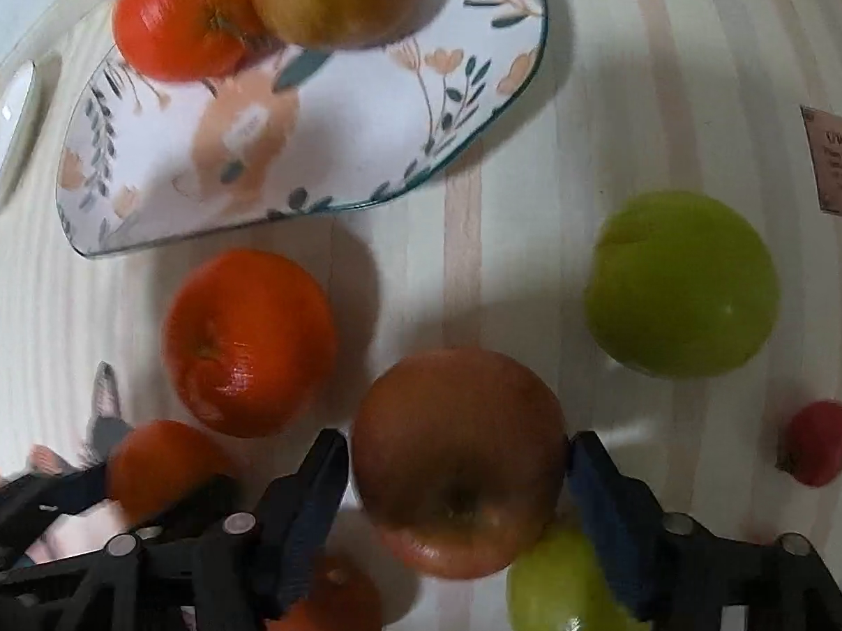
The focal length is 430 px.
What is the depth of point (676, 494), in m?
0.14
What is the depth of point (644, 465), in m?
0.14
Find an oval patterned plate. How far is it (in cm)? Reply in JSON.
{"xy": [306, 132], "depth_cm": 15.2}
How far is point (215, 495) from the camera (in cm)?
13.2
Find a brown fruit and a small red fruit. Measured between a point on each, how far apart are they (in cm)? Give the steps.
Brown fruit: pixel (457, 437), depth ≈ 10.0 cm
Small red fruit: pixel (817, 440), depth ≈ 10.6 cm
Difference across the image ≈ 12.5 cm
Depth difference = 10.6 - 10.0 = 0.6 cm
Straight-line distance = sqrt(difference across the image^2 + depth difference^2) = sqrt(12.5^2 + 0.6^2) = 12.5 cm
